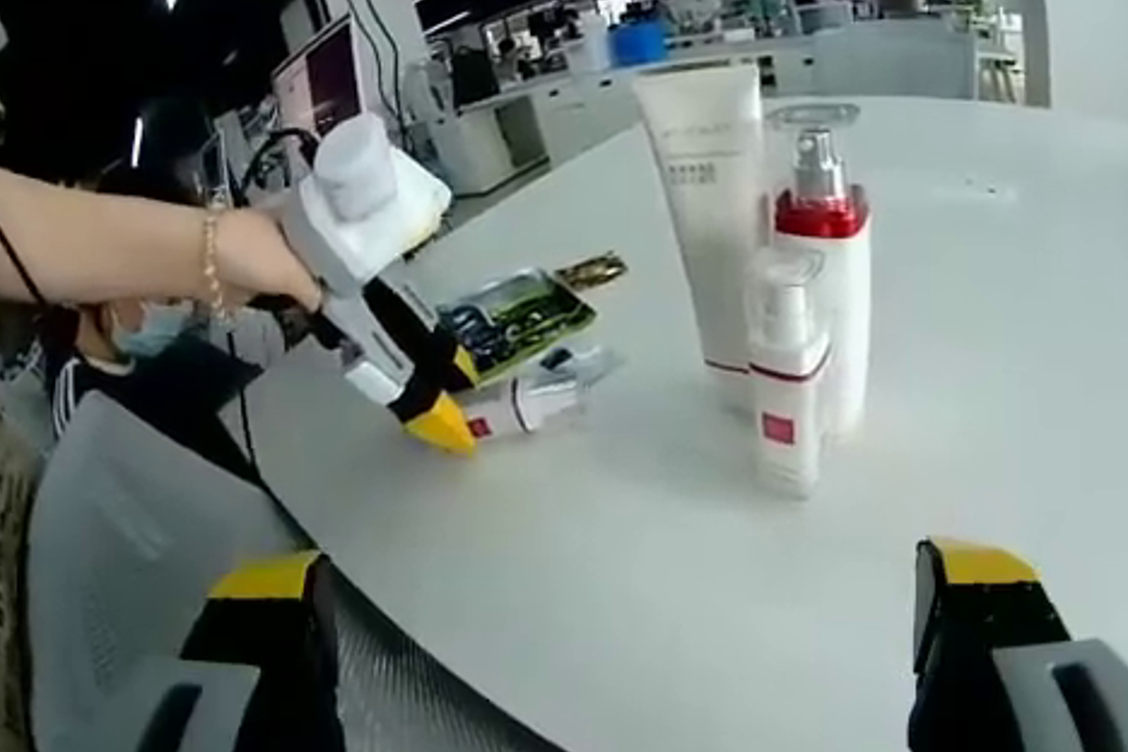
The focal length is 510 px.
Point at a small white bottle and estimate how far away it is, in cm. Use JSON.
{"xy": [789, 343], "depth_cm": 17.8}
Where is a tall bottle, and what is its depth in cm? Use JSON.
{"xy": [823, 218], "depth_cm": 18.8}
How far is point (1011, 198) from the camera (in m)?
0.418
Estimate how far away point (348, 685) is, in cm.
18.0
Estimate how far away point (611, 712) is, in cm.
15.9
